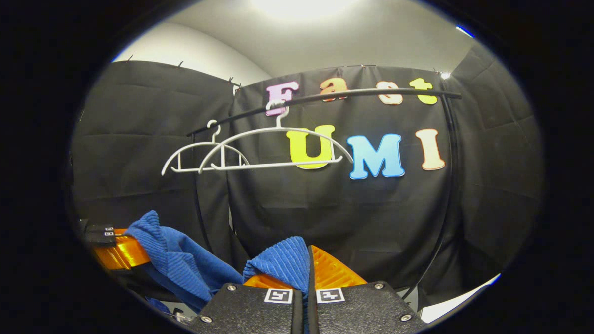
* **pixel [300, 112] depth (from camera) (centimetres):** 103.6
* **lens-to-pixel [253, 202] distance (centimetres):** 101.8
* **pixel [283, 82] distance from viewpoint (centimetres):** 110.3
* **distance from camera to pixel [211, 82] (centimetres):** 102.1
